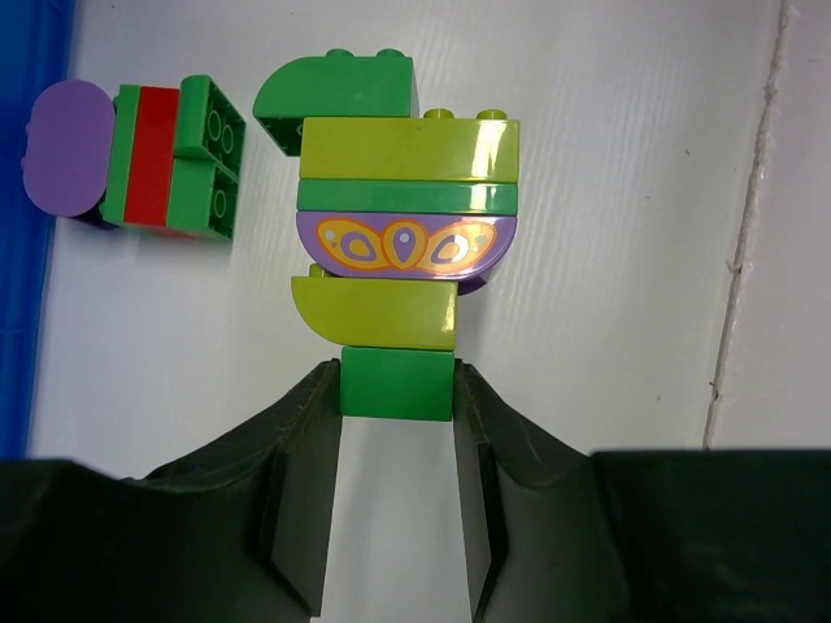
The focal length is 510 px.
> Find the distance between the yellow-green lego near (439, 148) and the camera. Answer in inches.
5.6 in or so.
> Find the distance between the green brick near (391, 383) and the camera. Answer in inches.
5.5 in or so.
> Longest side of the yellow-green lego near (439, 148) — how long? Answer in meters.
Probably 0.062 m.
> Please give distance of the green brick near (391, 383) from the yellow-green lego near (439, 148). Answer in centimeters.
Around 6.7 cm.
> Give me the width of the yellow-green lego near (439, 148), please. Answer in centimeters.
Approximately 1.8 cm.
